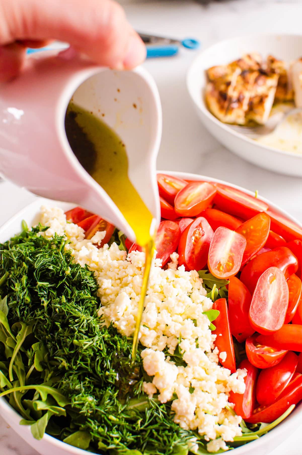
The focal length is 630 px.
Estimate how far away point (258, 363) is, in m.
0.318
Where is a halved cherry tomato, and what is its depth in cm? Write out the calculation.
Pixel: (224, 335)
Endpoints: (219, 298), (231, 372)
Apparent size = sqrt((231 - 219)**2 + (372 - 298)**2) = 75 px
Actual size ~ 3.8 cm
Distance = focal length * actual size / apparent size = 630 * 3.8 / 75 = 31.9 cm
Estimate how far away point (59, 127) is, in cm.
23.9
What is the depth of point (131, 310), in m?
0.316
